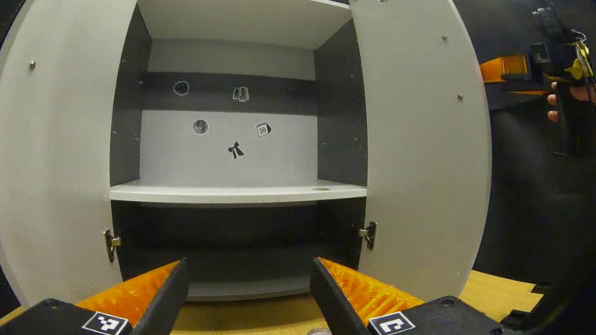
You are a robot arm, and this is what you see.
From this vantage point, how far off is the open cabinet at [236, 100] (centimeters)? approximately 62.2 centimeters
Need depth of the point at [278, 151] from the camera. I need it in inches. approximately 27.0 inches
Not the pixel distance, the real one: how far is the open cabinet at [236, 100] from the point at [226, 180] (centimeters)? approximately 23.7 centimeters
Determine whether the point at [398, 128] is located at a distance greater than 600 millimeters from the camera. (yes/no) no
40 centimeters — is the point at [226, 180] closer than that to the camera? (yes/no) no
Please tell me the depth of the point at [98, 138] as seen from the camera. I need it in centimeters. approximately 26.1 centimeters
